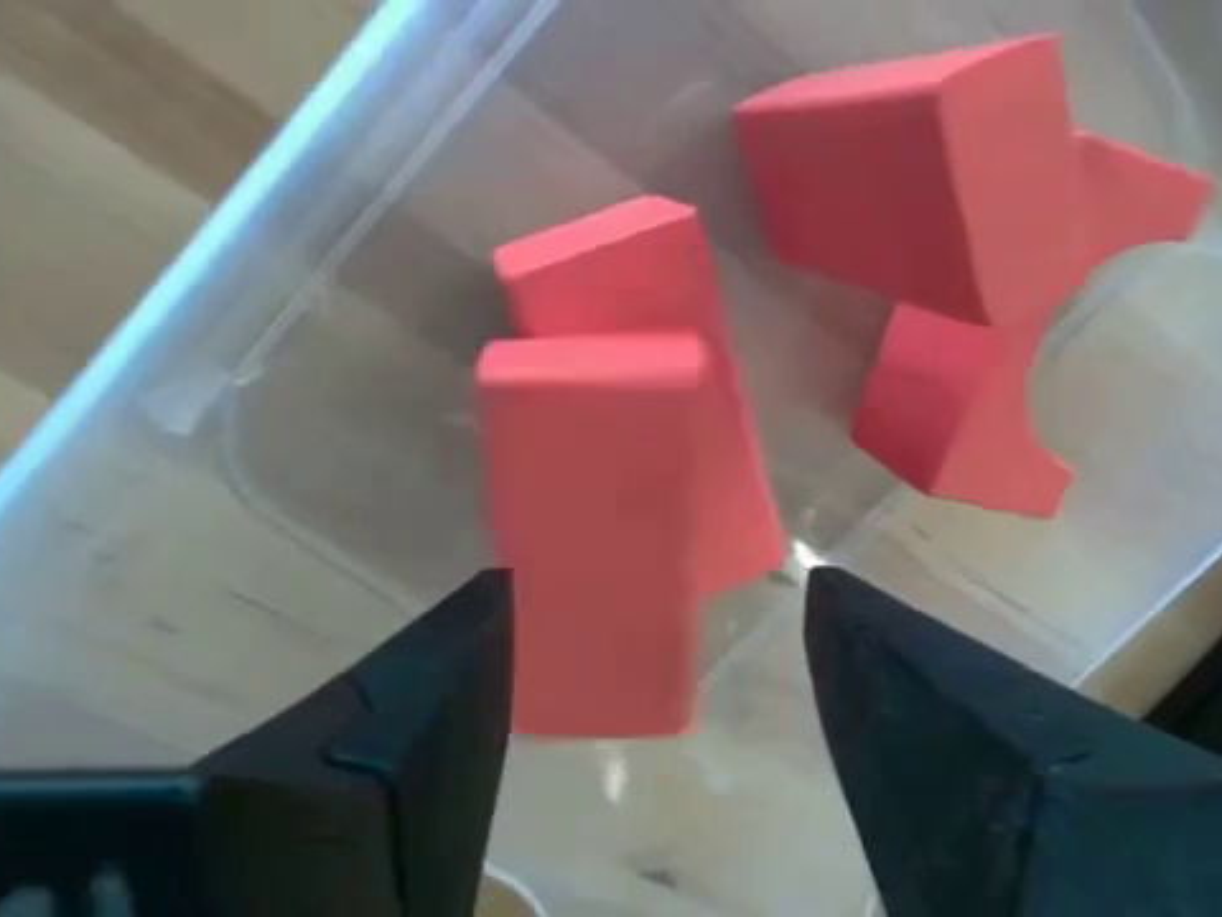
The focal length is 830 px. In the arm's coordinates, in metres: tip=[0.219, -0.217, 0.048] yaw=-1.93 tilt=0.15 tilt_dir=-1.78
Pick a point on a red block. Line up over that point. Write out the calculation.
Red block: at (602, 520)
Going straight down, the gripper lands at: (658, 576)
Error right in the image ≈ -0.007 m
Error up in the image ≈ 0.008 m
Image right, in the arm's axes = (cos(yaw), sin(yaw)) = (cos(-1.93), sin(-1.93)) = (-0.352, -0.936)
Image up, in the arm's axes = (-sin(yaw), cos(yaw)) = (0.936, -0.352)
Move = error right · image right + error up · image up = -0.007 · (-0.352, -0.936) + 0.008 · (0.936, -0.352) = (0.010, 0.004) m
Target = tip + move = (0.219, -0.217) + (0.010, 0.004) = (0.229, -0.213) m
Length of the move = √(0.010² + 0.004²) = 0.011 m
Lined up to begin with (within 0.02 m)? 0.011 < 0.02, so yes
